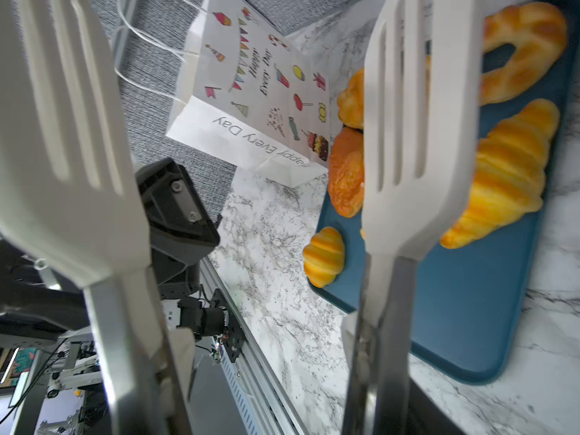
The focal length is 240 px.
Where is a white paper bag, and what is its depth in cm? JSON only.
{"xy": [253, 91], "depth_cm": 37.0}
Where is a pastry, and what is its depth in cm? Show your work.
Position in the image: (347, 173)
Edges: (345, 216), (347, 127)
Span in the image = √((347 - 345)² + (216 - 127)²) = 89 px
Actual span ≈ 14.2 cm
Distance = focal length × actual span / span in the image = 240 × 14.2 / 89 = 38.3 cm
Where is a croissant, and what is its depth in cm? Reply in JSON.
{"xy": [514, 148], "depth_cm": 22.0}
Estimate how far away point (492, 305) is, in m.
0.237
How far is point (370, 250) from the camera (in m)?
0.070
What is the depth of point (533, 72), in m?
0.236
